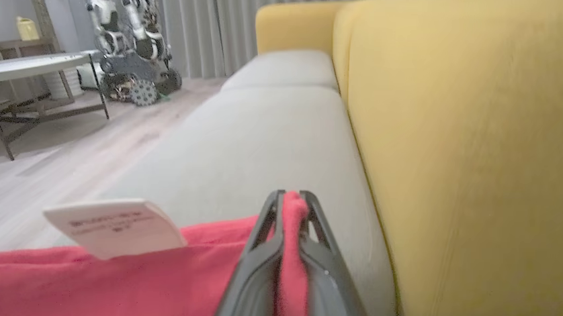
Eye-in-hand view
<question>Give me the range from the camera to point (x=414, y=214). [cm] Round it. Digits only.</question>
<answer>40</answer>
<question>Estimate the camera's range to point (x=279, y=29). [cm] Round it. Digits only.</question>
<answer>254</answer>
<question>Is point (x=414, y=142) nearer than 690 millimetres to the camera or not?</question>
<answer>yep</answer>
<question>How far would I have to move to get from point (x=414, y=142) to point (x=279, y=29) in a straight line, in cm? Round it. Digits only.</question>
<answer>235</answer>
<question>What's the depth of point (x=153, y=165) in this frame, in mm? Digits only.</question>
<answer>752</answer>
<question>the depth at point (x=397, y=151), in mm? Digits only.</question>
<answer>453</answer>
